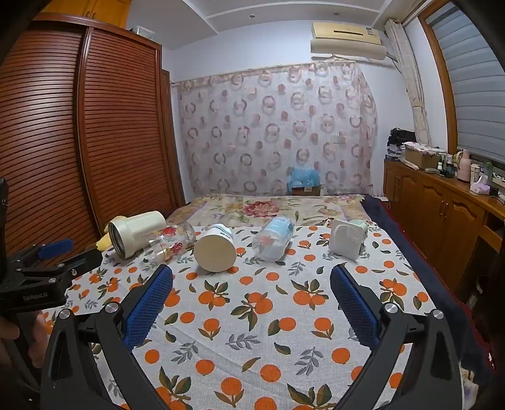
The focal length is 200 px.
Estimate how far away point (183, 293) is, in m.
0.271
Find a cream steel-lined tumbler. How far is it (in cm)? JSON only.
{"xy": [136, 231], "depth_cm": 37.1}
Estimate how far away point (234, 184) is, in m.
2.328
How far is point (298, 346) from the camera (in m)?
0.172
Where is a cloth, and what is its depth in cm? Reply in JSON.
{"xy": [252, 331], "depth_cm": 20.0}
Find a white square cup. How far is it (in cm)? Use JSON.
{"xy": [347, 238], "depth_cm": 30.7}
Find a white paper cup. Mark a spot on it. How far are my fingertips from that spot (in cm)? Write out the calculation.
Where the fingertips would meet: at (253, 266), depth: about 12.9 cm
White paper cup: at (216, 248), depth: about 30.7 cm
Forward = object depth - fingertip depth = 30.7 - 12.9 = 17.8 cm
Right of the fingertips: about -5.7 cm
Down from the fingertips: about 2.1 cm
Straight-line distance = sqrt(forward^2 + right^2 + down^2) = sqrt(17.8^2 + (-5.7)^2 + 2.1^2) = 18.8 cm
